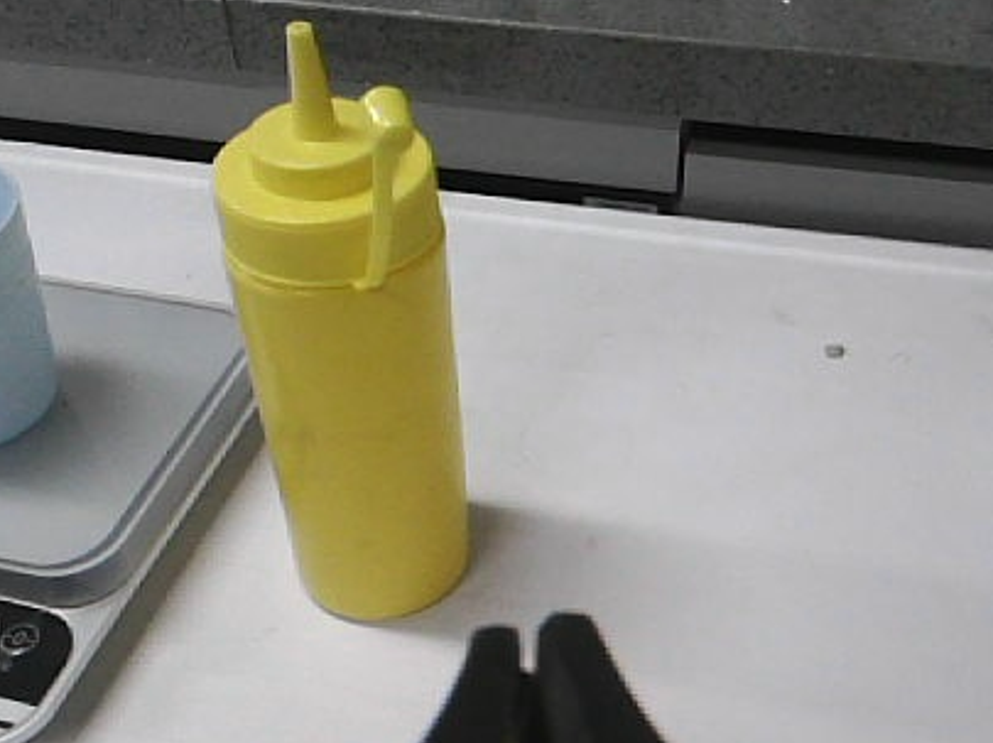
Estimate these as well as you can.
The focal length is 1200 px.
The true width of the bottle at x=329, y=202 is 0.058 m.
